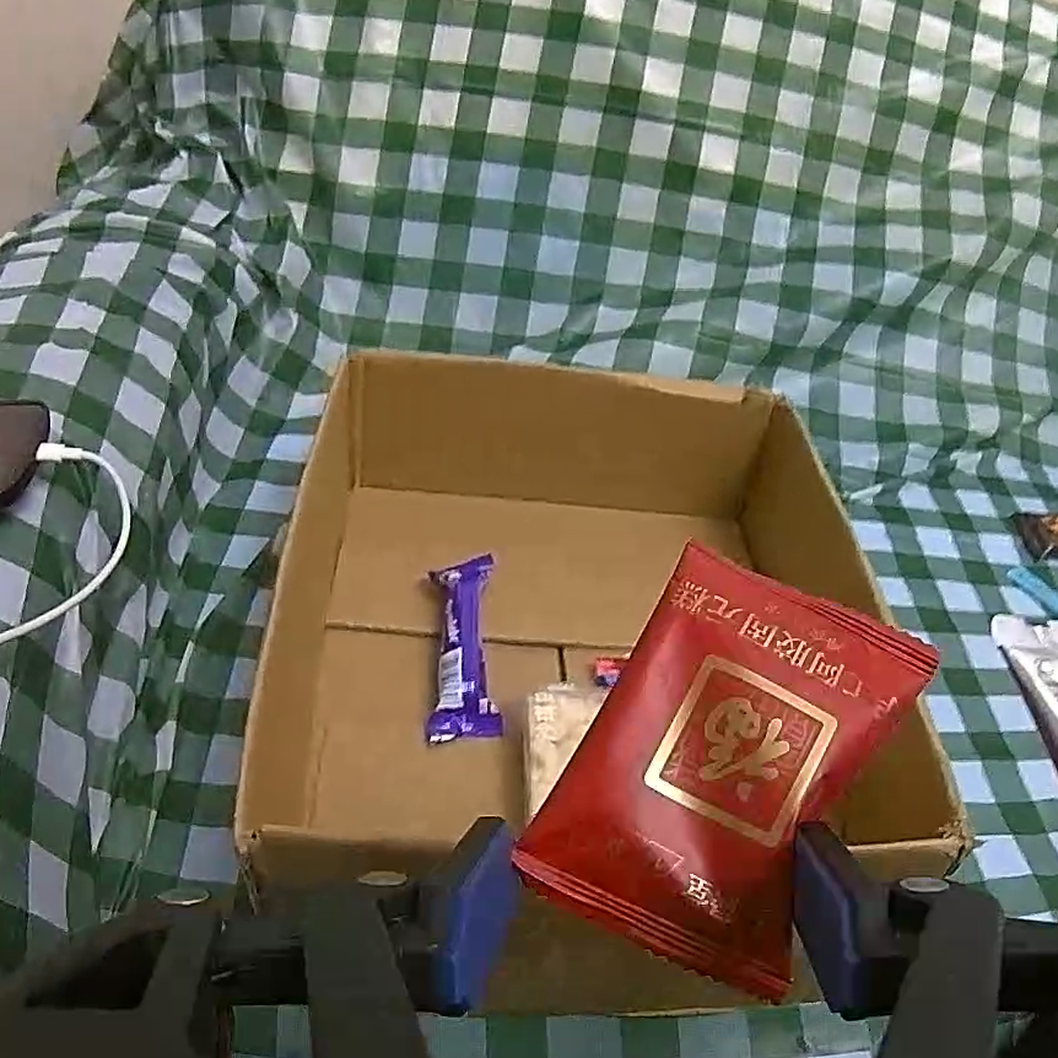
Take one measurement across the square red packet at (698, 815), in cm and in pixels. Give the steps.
Physical size ≈ 6.8 cm
Edge pixels: (640, 942), (801, 593)
Size in the image = √((801 - 640)² + (942 - 593)²) = 384 px
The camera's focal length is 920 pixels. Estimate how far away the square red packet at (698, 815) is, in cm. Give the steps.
Distance = focal length × physical size / size in the image = 920 × 6.8 / 384 = 16.3 cm
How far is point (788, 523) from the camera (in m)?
0.552
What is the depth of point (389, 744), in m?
0.442
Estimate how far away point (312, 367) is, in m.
0.691
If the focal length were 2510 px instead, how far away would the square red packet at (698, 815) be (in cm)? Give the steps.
Distance = focal length × physical size / size in the image = 2510 × 6.8 / 384 = 44.4 cm
